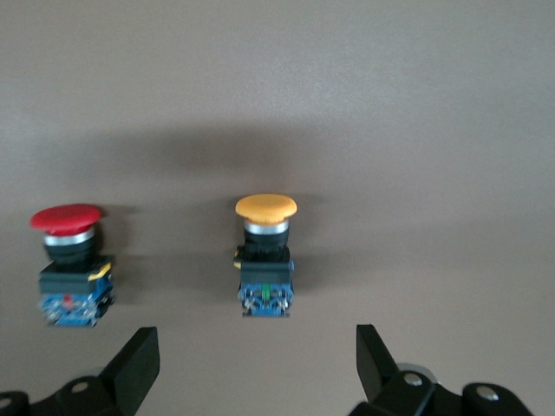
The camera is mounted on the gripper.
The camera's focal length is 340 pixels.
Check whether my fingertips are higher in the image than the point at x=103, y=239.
no
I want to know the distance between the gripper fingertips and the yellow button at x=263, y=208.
roughly 82 mm
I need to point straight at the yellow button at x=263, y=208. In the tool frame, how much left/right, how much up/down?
1 mm right / 54 mm up
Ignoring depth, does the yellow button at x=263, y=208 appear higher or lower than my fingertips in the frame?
higher
